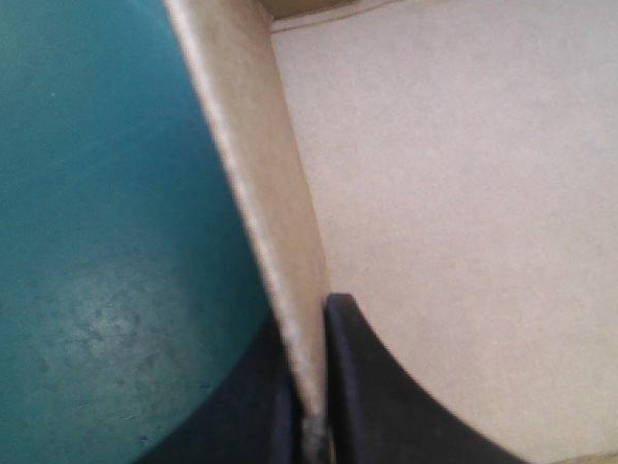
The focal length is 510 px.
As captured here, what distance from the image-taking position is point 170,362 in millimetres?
175

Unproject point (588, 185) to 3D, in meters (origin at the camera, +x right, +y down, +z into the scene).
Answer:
(0.092, -0.015, 0.170)

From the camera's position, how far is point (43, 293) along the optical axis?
16.8 cm

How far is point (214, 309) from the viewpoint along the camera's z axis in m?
0.17

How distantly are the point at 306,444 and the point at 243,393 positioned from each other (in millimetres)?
18

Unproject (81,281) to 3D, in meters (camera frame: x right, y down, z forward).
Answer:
(-0.073, 0.016, 0.168)

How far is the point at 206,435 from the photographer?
0.07 m

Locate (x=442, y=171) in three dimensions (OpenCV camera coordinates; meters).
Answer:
(0.044, -0.020, 0.170)

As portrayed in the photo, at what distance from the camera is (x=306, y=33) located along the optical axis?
164mm

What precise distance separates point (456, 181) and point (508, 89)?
3.4cm

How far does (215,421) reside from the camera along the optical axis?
0.07 meters

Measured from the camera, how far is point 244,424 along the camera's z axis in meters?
0.07

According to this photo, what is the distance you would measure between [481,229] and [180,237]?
0.10 meters

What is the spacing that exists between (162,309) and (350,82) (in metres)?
0.10

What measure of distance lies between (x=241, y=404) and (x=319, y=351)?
26 mm

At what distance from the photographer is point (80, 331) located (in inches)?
6.75

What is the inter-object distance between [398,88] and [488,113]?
0.03 metres

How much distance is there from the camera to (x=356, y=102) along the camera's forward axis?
16.7cm
